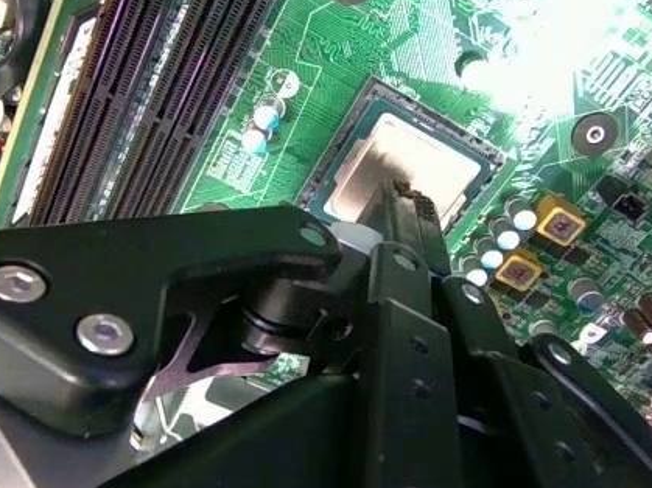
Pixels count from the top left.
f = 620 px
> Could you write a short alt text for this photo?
A black robotic gripper reaches over a green circuit board toward a square chip with a shiny metal top.
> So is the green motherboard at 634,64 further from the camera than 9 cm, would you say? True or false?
true
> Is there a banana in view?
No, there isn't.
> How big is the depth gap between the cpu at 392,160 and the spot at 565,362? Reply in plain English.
by 4.4 cm
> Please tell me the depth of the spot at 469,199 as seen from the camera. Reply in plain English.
Estimated at 16.8 cm.
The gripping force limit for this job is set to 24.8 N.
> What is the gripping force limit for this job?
24.8 N
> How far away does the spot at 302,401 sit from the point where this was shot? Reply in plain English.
The spot at 302,401 sits about 8.0 cm away.
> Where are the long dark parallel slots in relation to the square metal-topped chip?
The long dark slots are to the left of the square metal-topped chip.
